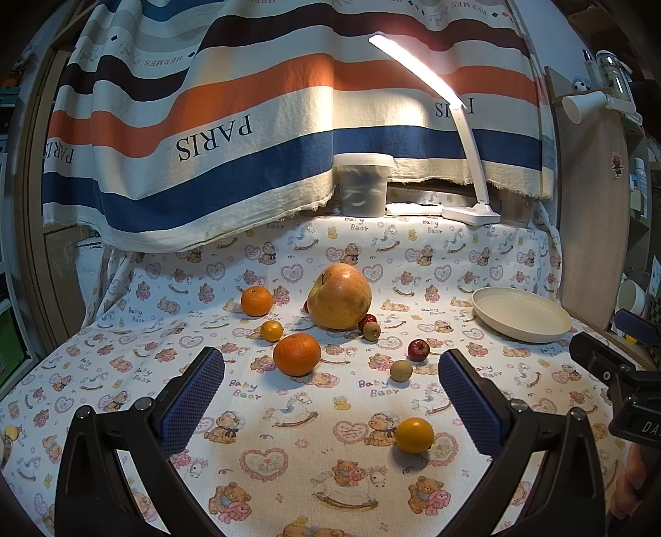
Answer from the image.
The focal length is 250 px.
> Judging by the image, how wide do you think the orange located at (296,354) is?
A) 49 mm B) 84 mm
A
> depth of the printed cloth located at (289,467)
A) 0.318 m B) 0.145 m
B
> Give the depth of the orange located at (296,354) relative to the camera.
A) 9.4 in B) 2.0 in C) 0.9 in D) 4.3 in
A
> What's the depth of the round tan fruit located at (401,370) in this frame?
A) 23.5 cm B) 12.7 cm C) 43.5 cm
A
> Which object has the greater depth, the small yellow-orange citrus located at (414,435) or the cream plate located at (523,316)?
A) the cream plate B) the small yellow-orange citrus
A
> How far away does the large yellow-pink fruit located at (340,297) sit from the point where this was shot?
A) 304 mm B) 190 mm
A
